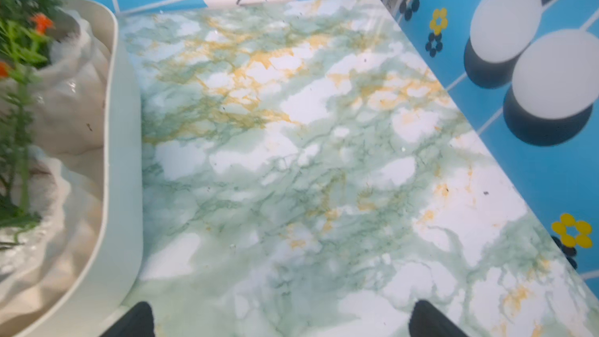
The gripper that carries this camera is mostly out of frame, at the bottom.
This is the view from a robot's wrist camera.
For a student exercise: find the displacement, in the gripper frame, from the fingertips to the white pot seen at (x=67, y=88). Report lengths in centimetres. Left 15.8 cm, up 4.6 cm, forward 13.9 cm.
